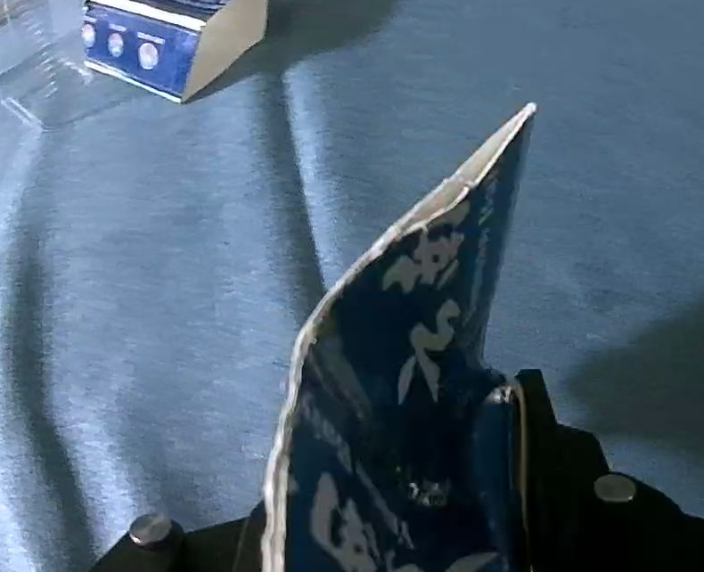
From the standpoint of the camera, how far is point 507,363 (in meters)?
0.157

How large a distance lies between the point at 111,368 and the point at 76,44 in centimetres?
19.6

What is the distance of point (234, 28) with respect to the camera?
0.725ft

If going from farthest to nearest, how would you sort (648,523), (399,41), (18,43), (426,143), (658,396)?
1. (18,43)
2. (399,41)
3. (426,143)
4. (658,396)
5. (648,523)

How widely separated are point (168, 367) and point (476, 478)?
11.5cm

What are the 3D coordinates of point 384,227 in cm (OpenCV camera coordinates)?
(1.1, -2.0, 18.4)

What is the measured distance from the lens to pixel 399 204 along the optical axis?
18.8 cm

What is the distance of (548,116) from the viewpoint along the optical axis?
20.2 cm

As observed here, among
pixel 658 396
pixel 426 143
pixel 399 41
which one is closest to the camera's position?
pixel 658 396

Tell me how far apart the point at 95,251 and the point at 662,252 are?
20.6 cm

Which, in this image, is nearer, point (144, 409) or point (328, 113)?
point (144, 409)

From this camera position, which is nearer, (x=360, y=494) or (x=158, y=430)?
(x=360, y=494)

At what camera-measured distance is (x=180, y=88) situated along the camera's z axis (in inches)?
8.69

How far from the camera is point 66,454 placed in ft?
0.511

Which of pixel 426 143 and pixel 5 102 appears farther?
pixel 5 102

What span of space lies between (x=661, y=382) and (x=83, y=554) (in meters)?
0.187

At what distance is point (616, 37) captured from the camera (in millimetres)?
226

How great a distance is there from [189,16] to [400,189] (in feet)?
0.389

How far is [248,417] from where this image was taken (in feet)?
0.517

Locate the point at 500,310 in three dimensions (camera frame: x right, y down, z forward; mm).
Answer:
(46, 8, 165)

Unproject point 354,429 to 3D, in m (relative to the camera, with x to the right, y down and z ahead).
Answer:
(0.000, 0.020, 0.074)

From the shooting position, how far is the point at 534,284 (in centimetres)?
16.8

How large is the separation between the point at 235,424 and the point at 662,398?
128mm
